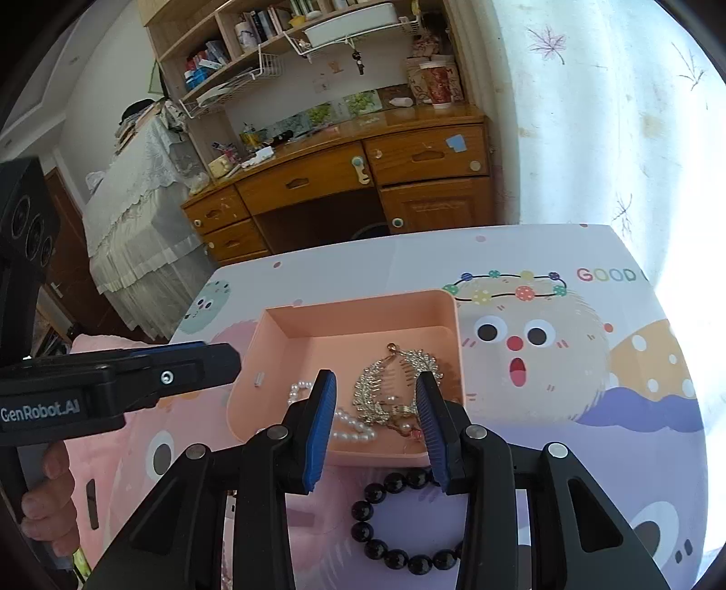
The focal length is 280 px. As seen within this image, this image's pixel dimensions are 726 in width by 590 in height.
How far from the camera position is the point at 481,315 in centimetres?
24.3

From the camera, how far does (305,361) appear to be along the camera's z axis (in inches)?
10.29

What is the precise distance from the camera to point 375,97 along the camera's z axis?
961mm

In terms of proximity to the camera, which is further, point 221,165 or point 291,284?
point 221,165

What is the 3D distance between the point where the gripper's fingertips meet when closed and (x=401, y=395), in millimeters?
83

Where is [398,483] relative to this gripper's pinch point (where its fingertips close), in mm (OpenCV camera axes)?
(14, 75, 28)

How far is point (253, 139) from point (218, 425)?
139.2cm

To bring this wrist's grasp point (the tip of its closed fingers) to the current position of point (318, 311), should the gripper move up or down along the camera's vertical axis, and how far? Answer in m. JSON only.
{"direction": "up", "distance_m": 0.037}

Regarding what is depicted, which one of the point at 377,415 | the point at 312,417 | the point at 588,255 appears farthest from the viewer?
the point at 588,255

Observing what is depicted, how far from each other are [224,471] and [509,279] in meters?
0.281

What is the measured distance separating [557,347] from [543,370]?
0.087 feet

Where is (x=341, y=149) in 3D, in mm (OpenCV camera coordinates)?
(-95, -464, 699)

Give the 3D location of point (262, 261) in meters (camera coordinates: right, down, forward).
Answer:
(-0.187, -0.084, 0.431)

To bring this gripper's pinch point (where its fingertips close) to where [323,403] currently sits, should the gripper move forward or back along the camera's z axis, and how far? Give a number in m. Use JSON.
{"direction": "back", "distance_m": 0.033}

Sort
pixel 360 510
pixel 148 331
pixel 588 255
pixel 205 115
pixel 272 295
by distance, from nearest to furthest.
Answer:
pixel 360 510
pixel 588 255
pixel 272 295
pixel 205 115
pixel 148 331

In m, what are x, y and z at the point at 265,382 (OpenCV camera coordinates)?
(-0.100, 0.064, 0.236)

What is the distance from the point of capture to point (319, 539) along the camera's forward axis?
0.148 metres

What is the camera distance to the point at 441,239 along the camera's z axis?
1.097 feet

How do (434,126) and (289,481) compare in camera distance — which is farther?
(434,126)

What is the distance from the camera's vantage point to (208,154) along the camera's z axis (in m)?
1.005

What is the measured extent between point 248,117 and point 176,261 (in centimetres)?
81.1

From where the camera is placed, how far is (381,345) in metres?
0.250

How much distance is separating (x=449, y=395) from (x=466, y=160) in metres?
0.700

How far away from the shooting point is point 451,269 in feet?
0.963

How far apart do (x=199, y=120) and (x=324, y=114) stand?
24.39 inches

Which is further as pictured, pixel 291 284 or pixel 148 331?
pixel 148 331

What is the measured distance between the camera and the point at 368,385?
0.220 m
